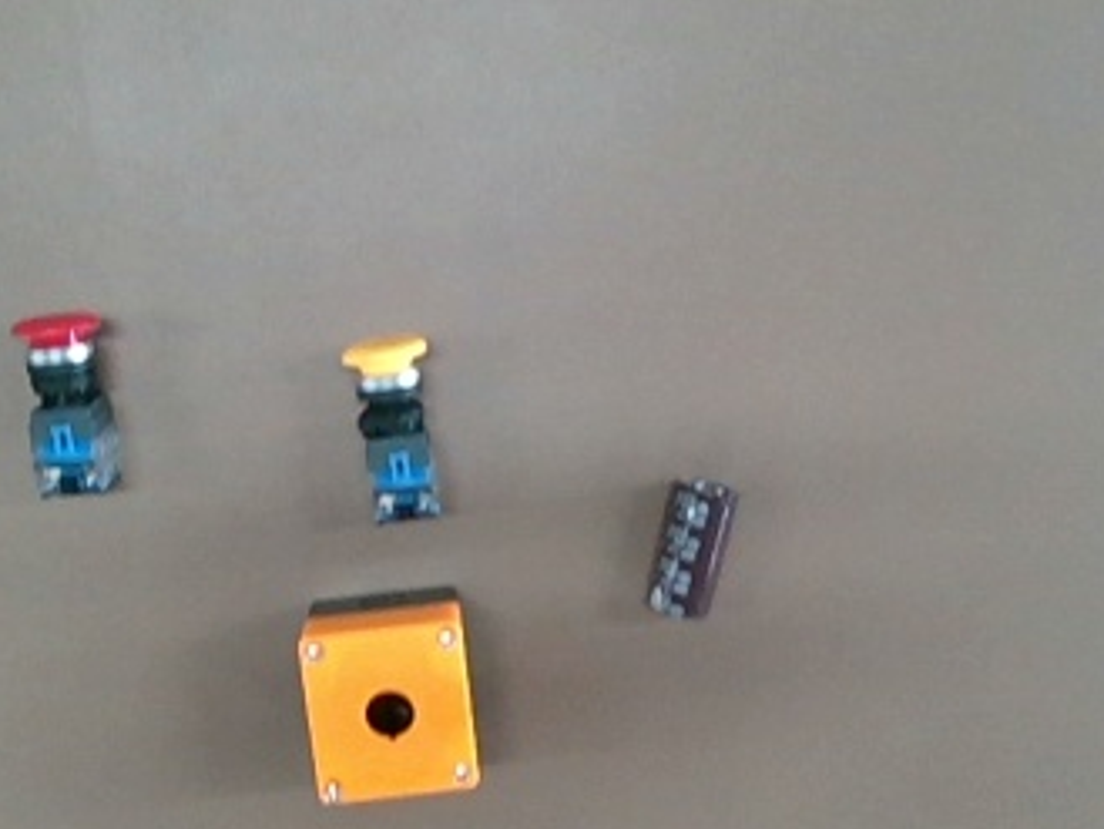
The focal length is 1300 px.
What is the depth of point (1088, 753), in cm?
65.9
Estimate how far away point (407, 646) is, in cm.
56.6
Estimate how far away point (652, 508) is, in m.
0.623
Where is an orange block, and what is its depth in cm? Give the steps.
Pixel: (384, 662)
Edges: (307, 705), (467, 687)
Size in pixels = √((467 - 307)² + (705 - 687)²) = 161 px
True size ≈ 7.1 cm
Depth = focal length × true size / size in pixels = 1300 × 7.1 / 161 = 57.3 cm
